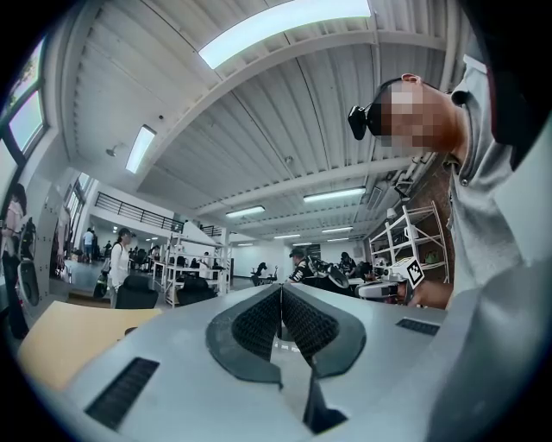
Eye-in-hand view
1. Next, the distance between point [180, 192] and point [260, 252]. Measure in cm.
345.1 cm
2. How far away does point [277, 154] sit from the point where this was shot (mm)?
1923 mm
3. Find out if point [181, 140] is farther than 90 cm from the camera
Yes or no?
Yes
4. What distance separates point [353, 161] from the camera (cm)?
203.6 cm
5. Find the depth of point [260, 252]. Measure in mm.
5051 mm
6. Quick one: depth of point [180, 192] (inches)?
111.8 in
